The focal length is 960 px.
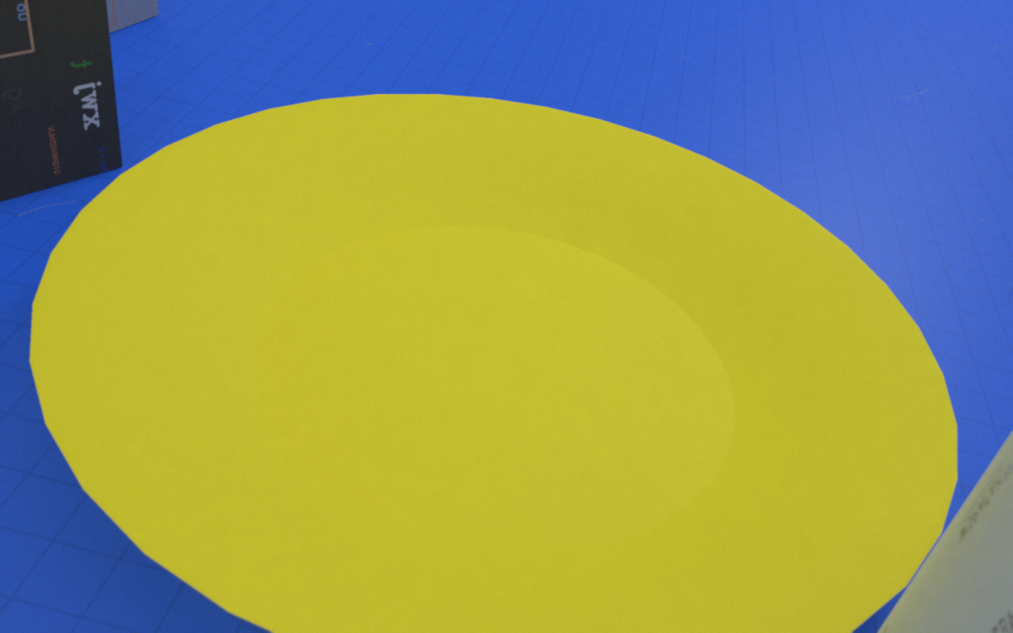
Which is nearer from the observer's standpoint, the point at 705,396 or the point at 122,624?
the point at 122,624

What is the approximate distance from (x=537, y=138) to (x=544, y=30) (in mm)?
147

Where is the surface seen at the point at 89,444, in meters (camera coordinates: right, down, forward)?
(-0.077, 0.024, 0.178)

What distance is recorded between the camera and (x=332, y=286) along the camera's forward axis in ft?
0.85

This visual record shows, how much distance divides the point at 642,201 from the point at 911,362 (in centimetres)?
9.7

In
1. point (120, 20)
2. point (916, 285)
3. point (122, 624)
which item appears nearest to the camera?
point (122, 624)

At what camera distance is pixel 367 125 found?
0.30 metres

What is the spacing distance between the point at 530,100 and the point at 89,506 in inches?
9.44

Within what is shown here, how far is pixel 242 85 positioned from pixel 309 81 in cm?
2.5

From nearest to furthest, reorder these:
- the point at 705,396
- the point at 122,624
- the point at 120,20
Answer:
the point at 122,624
the point at 705,396
the point at 120,20

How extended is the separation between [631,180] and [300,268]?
109 millimetres

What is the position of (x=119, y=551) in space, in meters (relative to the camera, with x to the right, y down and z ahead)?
(-0.076, 0.046, 0.189)

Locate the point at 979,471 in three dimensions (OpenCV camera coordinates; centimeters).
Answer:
(12.1, 4.0, 24.7)

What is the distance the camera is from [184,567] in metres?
0.16

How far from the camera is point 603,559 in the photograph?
0.20m

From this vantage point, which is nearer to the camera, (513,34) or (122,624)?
(122,624)

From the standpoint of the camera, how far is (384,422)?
0.22m

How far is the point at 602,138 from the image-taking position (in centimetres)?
31.3

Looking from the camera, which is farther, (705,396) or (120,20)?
(120,20)

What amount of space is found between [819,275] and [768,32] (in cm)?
25.5

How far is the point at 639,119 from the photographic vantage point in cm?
38.1

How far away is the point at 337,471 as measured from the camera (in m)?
0.21

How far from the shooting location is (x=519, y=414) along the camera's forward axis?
0.23 m
